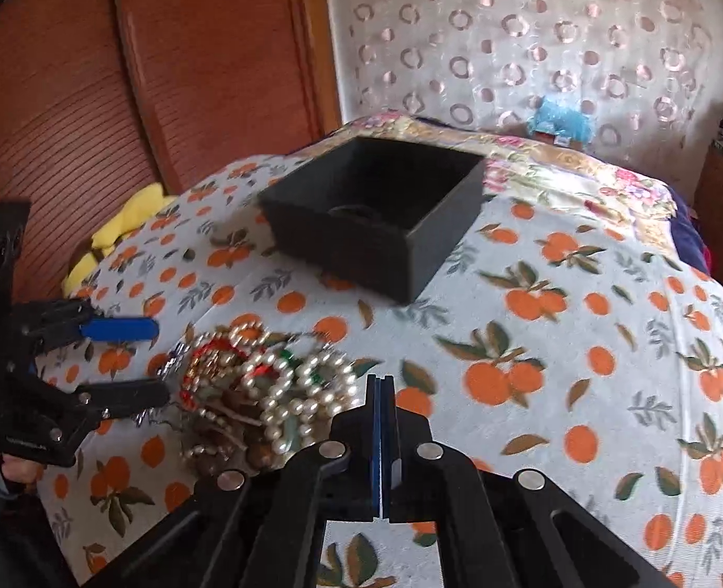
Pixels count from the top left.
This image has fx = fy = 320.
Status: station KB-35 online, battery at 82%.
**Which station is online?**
Station KB-35

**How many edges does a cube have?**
A cube has twelve edges.

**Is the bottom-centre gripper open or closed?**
The bottom-centre gripper is closed.

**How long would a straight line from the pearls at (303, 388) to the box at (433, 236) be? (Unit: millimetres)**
114 mm

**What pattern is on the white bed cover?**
Orange fruit and leaves

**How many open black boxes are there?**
There is one open black box.

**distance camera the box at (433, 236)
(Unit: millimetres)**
187 mm

